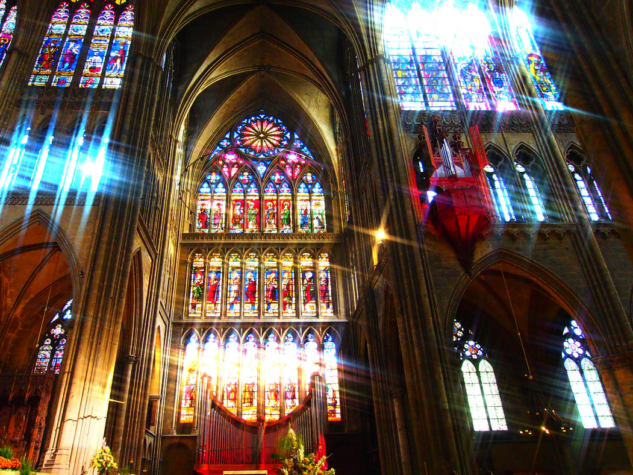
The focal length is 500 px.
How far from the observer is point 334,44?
22.8 metres

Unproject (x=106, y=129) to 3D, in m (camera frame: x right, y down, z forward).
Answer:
(-6.98, -3.60, 15.98)

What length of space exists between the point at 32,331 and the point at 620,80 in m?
20.5

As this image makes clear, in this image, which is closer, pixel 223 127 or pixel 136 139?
pixel 136 139

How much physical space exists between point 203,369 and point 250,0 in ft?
53.1

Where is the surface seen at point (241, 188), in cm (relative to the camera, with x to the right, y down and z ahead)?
(-400, -257, 2588)

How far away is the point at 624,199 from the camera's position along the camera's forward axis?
618cm

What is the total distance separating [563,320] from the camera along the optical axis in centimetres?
1751

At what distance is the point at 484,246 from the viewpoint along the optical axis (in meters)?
13.7

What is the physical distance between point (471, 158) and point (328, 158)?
13.0m

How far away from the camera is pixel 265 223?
81.5 feet

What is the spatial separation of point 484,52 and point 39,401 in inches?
711

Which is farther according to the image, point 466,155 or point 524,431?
point 524,431

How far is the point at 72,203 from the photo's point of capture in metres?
14.4

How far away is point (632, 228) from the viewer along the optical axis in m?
6.06

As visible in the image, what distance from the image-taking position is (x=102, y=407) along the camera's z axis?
1263cm

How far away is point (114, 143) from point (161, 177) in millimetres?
4100

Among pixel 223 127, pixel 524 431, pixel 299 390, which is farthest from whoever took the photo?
pixel 223 127

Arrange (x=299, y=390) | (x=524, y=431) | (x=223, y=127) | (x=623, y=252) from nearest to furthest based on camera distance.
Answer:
(x=623, y=252)
(x=524, y=431)
(x=299, y=390)
(x=223, y=127)

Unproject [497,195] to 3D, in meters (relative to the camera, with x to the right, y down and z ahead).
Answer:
(5.26, -1.25, 14.86)

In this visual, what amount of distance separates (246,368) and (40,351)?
8.63 meters

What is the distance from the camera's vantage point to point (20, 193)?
14.3 meters

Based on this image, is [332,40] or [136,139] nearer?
[136,139]
